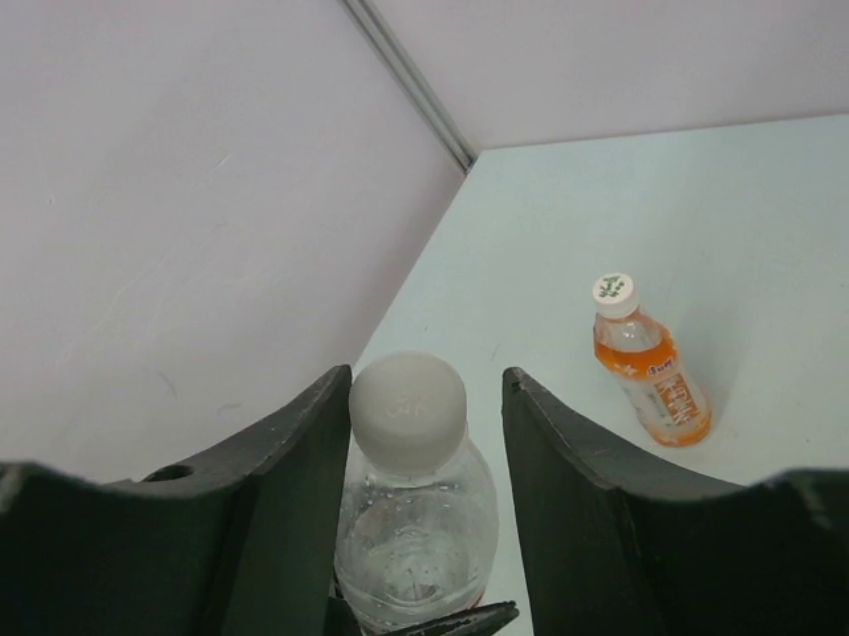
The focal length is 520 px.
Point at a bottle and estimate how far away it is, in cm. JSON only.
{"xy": [634, 345], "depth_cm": 37.6}
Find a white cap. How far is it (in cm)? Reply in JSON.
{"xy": [407, 396], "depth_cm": 14.0}
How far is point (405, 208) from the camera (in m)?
0.923
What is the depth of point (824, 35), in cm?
54.1
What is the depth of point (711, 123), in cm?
69.0
